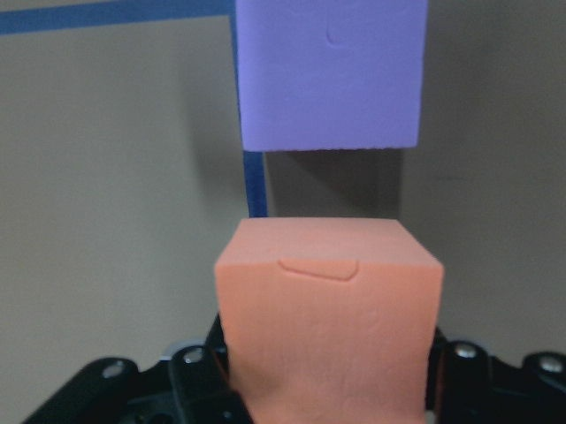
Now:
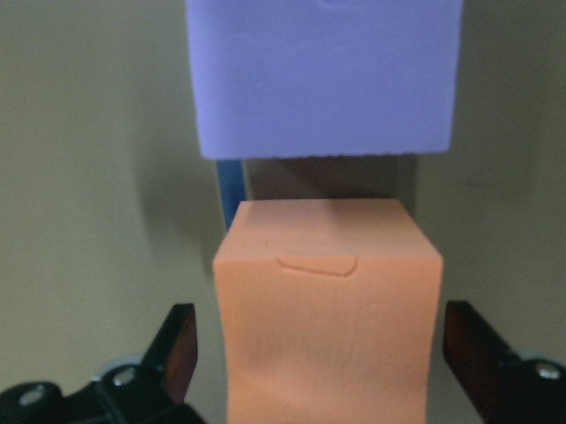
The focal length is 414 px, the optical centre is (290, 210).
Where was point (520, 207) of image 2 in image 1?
[486, 198]
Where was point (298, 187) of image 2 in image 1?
[306, 181]
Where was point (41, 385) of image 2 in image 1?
on the gripper
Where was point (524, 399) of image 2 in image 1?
on the gripper
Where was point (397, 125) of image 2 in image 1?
[381, 128]
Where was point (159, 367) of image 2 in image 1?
on the gripper
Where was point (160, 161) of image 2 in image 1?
[195, 158]
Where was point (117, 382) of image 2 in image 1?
on the gripper
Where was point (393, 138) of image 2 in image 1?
[378, 136]
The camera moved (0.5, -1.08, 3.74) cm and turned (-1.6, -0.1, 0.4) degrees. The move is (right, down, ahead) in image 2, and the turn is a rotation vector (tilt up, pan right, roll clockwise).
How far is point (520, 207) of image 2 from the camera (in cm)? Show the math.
In image 1: (486, 198)
Lens distortion: small
With the camera's turn undone = (486, 198) rotated by (1.6, 0.1, -0.4) degrees = (487, 185)
Shift in x = 487 - 520 = -33 px
Pixels from centre = 487 - 290 = 197 px
Depth = (focal length · move right - pixels from centre · move ahead) / shift = (414 · 0.5 - 197 · 3.74) / (-33) = (207 - 736.78) / (-33) = -529.78 / (-33) = 16.1 cm
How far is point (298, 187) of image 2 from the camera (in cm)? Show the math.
In image 1: (306, 181)
Lens distortion: small
With the camera's turn undone = (306, 181) rotated by (1.6, 0.1, -0.4) degrees = (307, 169)
Shift in y = 169 - 187 = -18 px
Pixels from centre = 169 - 210 = -41 px
Depth = (focal length · move down - pixels from centre · move ahead) / shift = (414 · (-1.08) - (-41) · 3.74) / (-18) = (-447.12 - (-153.34)) / (-18) = -293.78 / (-18) = 16.3 cm
